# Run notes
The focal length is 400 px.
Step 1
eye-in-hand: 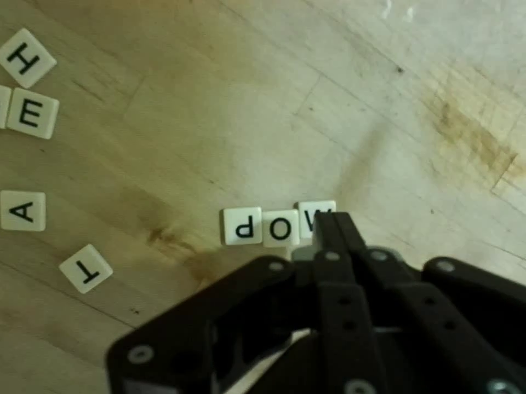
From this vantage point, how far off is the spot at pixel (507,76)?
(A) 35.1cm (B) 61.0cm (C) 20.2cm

C

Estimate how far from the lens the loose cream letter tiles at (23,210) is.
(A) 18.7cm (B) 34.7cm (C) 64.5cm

A

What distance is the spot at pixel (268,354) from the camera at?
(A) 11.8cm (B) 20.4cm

A

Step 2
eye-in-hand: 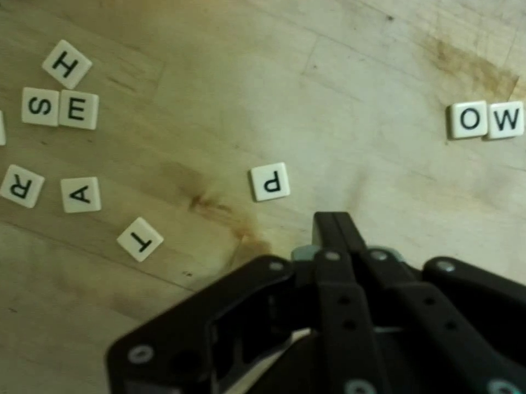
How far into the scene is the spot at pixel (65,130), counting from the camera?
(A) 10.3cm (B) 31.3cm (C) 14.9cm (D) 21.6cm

D

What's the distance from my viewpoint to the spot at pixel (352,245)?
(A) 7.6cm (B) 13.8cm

B

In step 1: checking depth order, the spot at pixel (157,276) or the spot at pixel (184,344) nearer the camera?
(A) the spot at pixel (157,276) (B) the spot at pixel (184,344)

B

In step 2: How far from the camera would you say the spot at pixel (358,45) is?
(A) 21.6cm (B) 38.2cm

A

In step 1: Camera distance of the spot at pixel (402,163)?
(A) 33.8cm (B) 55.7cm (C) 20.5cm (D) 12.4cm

C

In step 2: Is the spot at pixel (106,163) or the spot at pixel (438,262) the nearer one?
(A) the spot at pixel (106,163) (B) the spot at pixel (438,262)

B

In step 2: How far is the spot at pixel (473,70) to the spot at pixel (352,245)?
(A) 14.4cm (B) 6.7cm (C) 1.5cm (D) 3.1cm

A

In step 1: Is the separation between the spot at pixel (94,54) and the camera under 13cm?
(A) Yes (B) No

B

